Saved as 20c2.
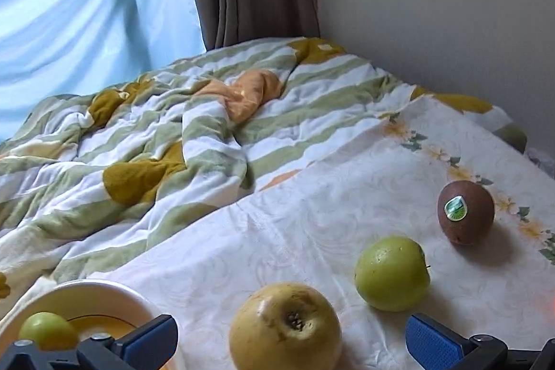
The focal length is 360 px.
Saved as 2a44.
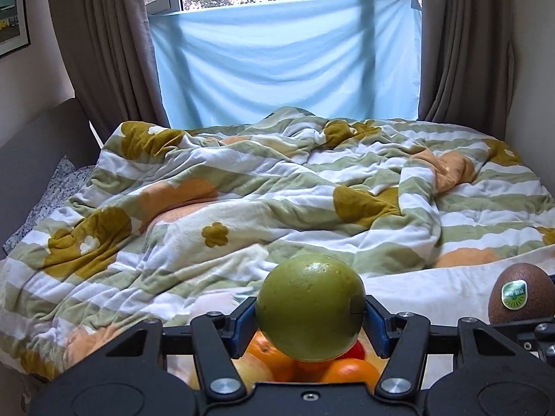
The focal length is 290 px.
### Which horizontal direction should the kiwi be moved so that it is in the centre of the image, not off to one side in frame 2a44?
left

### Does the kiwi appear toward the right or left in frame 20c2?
right

